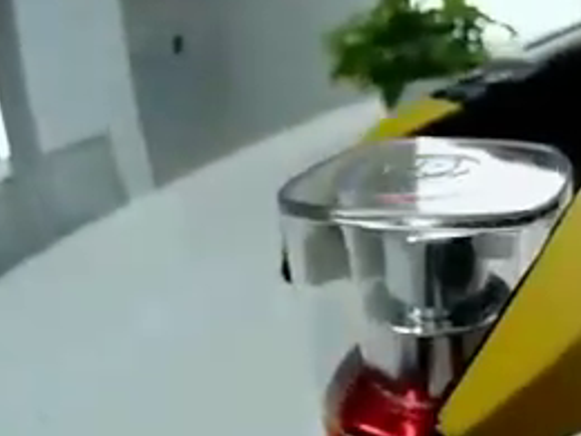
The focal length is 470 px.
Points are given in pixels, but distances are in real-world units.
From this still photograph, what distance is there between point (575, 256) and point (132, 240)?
0.791 metres

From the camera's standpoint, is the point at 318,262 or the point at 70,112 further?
the point at 70,112

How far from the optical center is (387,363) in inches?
2.46

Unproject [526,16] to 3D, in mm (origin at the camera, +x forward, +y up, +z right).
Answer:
(1785, 930, 985)

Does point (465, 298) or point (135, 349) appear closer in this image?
point (465, 298)

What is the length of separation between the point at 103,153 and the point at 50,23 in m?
1.023

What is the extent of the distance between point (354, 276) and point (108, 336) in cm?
48.1

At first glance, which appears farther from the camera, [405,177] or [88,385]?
[88,385]

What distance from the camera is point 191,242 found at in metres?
0.679

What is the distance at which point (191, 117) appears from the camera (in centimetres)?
304.4

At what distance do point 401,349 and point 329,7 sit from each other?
2.509 m

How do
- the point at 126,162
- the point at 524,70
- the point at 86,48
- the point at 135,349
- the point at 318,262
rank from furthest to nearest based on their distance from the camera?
the point at 126,162 → the point at 86,48 → the point at 135,349 → the point at 524,70 → the point at 318,262

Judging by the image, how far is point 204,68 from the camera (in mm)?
2845

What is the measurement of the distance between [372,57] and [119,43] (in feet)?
7.044

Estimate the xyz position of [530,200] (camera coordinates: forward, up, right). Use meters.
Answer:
(0.052, 0.003, 0.029)

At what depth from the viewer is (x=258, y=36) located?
257.9 cm

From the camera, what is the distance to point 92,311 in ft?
1.792

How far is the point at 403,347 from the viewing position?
6.0 cm

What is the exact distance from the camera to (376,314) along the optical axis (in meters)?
0.060

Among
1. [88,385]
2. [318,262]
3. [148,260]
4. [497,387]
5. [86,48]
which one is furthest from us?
[86,48]

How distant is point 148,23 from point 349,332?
3.336 m

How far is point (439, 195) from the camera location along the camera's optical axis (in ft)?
0.189

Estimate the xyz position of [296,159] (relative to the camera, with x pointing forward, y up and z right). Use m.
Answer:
(1.023, 0.125, 0.010)
